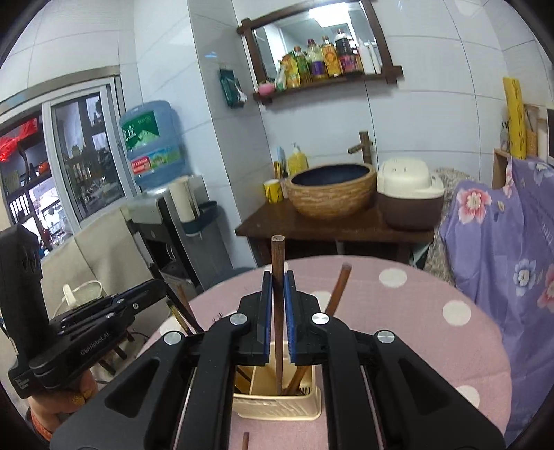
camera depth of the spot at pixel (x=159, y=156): 769 millimetres
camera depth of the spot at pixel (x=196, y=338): 71 millimetres
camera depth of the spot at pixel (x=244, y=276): 599 millimetres
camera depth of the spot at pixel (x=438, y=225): 553 millimetres
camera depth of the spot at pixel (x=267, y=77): 967 millimetres
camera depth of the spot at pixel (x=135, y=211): 845 millimetres
